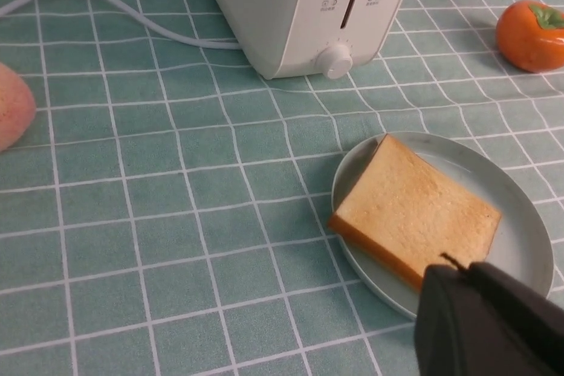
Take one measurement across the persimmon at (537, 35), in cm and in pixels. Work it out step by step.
Real span ≈ 7.1 cm
Edges: (521, 69), (552, 8)
Span in the image = √((552 - 521)² + (69 - 8)²) = 68 px
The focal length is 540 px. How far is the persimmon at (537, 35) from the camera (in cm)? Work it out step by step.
Distance from the camera = focal length × real span / span in the image = 540 × 7.1 / 68 = 56.4 cm
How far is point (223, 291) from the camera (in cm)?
38.2
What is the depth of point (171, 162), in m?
0.436
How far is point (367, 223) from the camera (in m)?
0.376
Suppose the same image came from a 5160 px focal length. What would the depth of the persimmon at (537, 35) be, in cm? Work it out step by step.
Distance from the camera = focal length × real span / span in the image = 5160 × 7.1 / 68 = 538.8 cm
